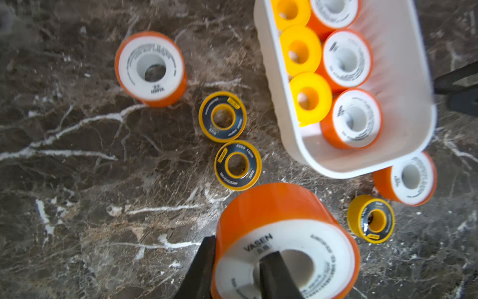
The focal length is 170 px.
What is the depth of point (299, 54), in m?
0.21
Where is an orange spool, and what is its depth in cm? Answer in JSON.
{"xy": [276, 218], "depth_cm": 7.2}
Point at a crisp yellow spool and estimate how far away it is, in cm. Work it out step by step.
Location: (366, 206)
Edges: (363, 238), (378, 198)
Span in the image = √((378 - 363)² + (238 - 198)²) = 43 px
Real span ≈ 5.2 cm
Depth = focal length × real span / span in the image = 170 × 5.2 / 43 = 20.6 cm
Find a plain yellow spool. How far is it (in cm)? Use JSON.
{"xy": [309, 86], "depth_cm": 20.0}
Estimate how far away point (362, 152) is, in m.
0.21
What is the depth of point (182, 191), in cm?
20.5
